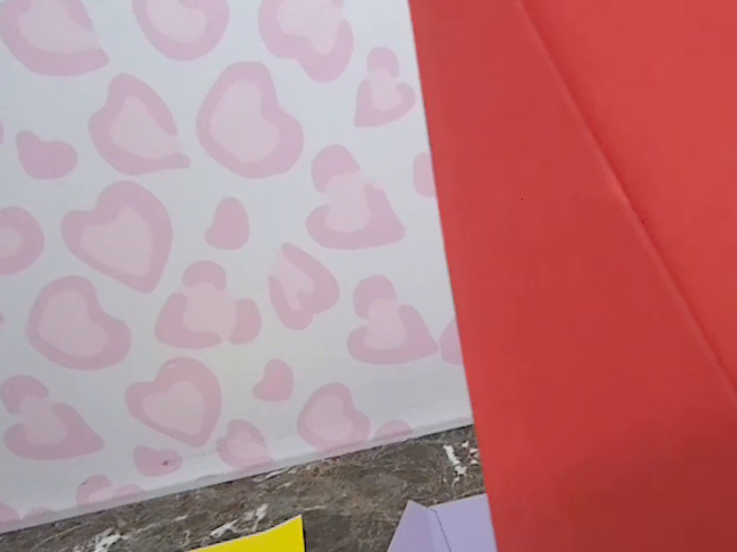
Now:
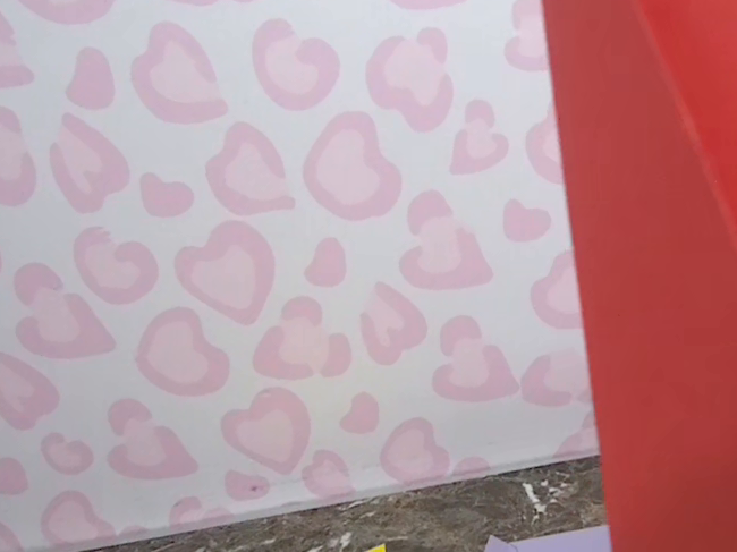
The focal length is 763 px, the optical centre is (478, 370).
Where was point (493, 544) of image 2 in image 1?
[412, 509]
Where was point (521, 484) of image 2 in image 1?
[441, 446]
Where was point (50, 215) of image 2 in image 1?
out of view
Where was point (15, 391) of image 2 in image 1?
out of view
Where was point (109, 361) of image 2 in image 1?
out of view
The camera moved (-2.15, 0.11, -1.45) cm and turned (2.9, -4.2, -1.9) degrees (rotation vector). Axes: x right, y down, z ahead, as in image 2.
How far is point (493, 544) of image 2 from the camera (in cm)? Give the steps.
Same point in image 1: (412, 509)
Lens distortion: small, but non-square pixels can throw off triangulation
Depth by eye ≈ 53.0 cm
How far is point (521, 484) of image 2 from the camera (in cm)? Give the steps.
Same point in image 1: (441, 446)
Lens distortion: small
With the camera's turn undone = (441, 446) rotated by (-2.9, 4.2, 1.9) degrees = (494, 485)
Disparity in x = 494 − 521 = -27 px
Pixels from centre = 494 − 478 = 16 px
Depth = (focal length × move right − pixels from centre × move ahead) / disparity = (763 × (-2.15) − 16 × (-1.45)) / (-27) = (-1640.45 − (-23.2)) / (-27) = -1617.25 / (-27) = 59.9 cm
